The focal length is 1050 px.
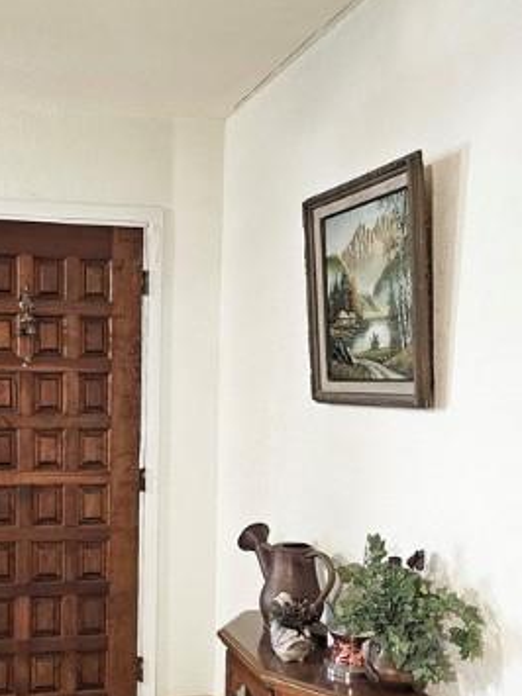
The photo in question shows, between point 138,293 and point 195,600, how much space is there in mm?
1244

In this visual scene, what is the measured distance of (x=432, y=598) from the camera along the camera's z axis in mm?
2259

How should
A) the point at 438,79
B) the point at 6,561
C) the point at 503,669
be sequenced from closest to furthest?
the point at 503,669 < the point at 438,79 < the point at 6,561

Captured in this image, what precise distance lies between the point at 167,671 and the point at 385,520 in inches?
68.0

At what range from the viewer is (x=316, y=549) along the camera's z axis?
3000mm

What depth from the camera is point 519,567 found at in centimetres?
213

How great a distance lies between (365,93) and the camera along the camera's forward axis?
297 cm

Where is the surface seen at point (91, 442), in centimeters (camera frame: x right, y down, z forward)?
(-66, 36, 400)

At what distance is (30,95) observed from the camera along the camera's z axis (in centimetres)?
380

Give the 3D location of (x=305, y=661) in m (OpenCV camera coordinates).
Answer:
(0.11, 0.76, 2.50)

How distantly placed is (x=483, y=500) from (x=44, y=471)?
210 centimetres

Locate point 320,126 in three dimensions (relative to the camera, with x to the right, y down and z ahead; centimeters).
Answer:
(17, -66, 326)

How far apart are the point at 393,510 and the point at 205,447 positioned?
158 cm

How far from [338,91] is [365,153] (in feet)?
0.98

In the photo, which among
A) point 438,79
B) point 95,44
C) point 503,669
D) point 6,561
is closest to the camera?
point 503,669

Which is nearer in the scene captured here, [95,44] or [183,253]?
[95,44]

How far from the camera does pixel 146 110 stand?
13.2 ft

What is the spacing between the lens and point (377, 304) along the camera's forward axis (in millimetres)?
2681

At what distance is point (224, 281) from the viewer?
13.7ft

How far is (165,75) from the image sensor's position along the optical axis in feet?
11.8

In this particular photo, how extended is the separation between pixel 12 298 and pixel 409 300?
73.8 inches

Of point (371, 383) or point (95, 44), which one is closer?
point (371, 383)

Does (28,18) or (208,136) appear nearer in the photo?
(28,18)
